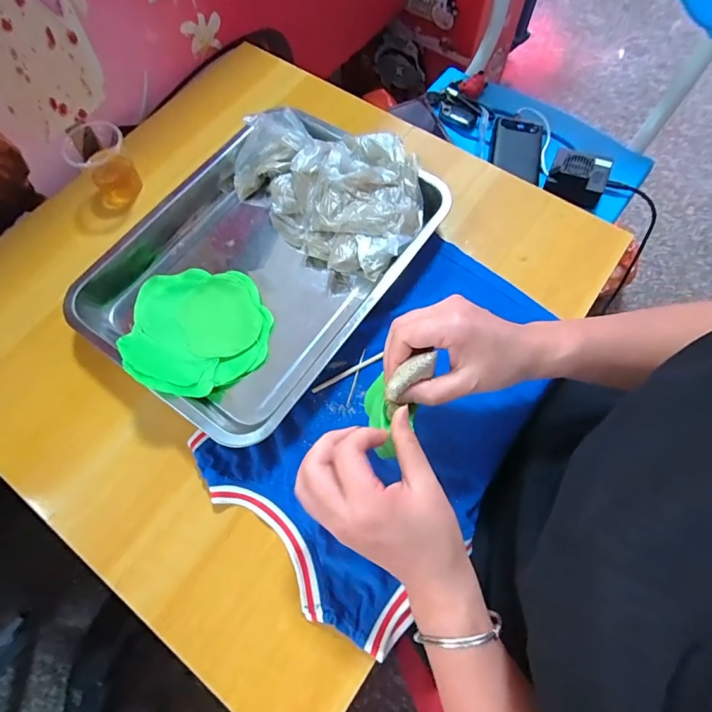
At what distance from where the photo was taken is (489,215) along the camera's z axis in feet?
1.709

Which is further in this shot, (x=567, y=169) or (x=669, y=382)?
(x=567, y=169)

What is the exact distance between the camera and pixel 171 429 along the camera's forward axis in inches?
15.86

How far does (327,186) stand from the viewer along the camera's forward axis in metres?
0.440

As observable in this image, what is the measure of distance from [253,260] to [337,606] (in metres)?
0.356

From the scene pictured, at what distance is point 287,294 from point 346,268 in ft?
0.232

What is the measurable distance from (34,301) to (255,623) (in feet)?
1.484

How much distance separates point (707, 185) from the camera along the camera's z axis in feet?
4.658

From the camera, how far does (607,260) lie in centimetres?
48.6

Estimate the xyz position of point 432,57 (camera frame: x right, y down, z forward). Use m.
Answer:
(0.196, -0.759, 1.034)

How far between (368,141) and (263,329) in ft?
0.836

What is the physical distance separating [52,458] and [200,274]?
0.766 feet

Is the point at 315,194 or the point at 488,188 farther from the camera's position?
the point at 488,188

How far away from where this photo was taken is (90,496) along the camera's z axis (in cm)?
37.6

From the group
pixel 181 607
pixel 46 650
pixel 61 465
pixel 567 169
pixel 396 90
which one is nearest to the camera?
pixel 181 607

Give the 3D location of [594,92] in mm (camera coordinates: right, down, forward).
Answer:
(923, -1024, 1575)

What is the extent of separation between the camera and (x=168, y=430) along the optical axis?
40.3 cm

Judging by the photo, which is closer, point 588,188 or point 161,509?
point 161,509

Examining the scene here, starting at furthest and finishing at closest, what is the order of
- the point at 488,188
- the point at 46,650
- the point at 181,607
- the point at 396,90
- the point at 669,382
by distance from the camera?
the point at 396,90 > the point at 46,650 > the point at 488,188 > the point at 181,607 > the point at 669,382

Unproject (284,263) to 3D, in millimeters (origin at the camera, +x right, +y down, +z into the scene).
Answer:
(-82, -105, 463)

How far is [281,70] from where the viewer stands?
610 millimetres

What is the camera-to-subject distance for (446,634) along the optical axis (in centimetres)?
25.1

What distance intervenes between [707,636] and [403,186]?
1.393ft
